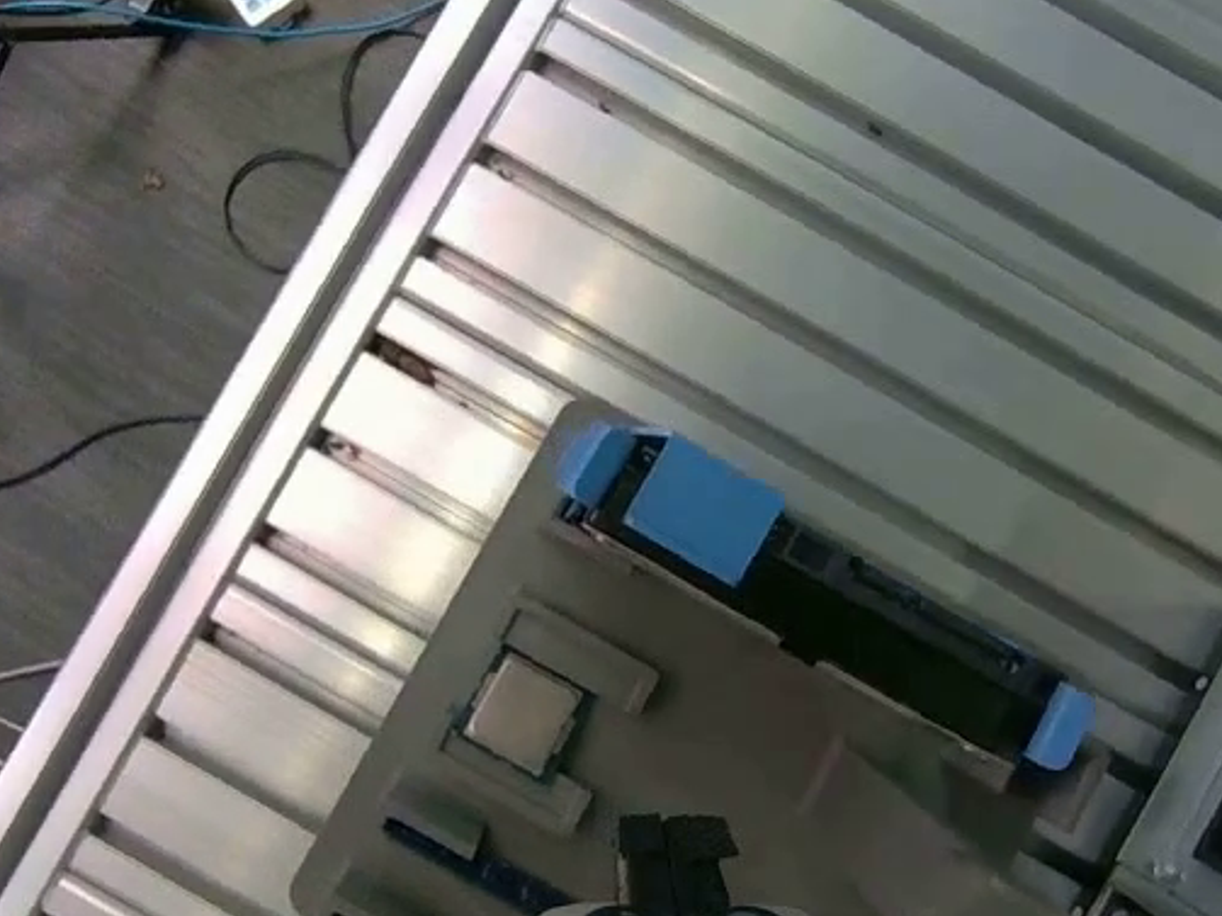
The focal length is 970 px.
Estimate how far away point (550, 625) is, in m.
0.331
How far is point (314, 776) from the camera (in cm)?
34.5
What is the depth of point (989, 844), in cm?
33.9
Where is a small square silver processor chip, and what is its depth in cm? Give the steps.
Pixel: (521, 720)
Edge pixels: (479, 688), (565, 738)
Size in pixels = √((565 - 479)² + (738 - 688)²) = 99 px
Physical size ≈ 3.4 cm
Distance = focal length · physical size / size in pixels = 970 · 3.4 / 99 = 33.3 cm
